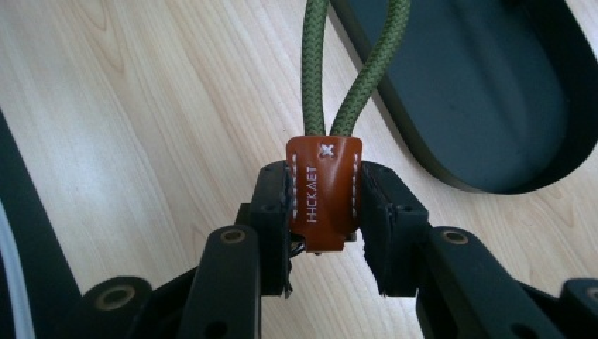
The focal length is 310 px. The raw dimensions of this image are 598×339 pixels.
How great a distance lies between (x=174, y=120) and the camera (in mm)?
251

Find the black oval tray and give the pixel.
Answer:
(478, 91)

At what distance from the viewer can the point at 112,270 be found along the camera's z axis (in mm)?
241

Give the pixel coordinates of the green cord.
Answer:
(368, 78)

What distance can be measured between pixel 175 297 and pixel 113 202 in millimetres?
217

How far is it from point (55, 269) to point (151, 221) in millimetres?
83

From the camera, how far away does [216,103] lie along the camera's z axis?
25.3 centimetres

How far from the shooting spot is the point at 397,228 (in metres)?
0.074

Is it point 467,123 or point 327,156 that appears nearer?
point 327,156

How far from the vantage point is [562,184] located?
25.9 cm

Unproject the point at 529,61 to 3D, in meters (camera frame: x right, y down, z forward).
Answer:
(0.201, -0.093, 0.264)

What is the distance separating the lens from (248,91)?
0.836 ft

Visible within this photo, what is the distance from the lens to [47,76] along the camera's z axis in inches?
9.84

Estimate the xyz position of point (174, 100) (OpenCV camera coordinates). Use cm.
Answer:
(-10.2, -5.6, 25.2)

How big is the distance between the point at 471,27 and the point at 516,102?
76mm

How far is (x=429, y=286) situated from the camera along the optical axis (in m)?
0.070

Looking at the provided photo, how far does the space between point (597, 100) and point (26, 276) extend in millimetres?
468

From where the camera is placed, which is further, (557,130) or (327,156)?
(557,130)

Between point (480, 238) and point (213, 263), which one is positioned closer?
point (213, 263)
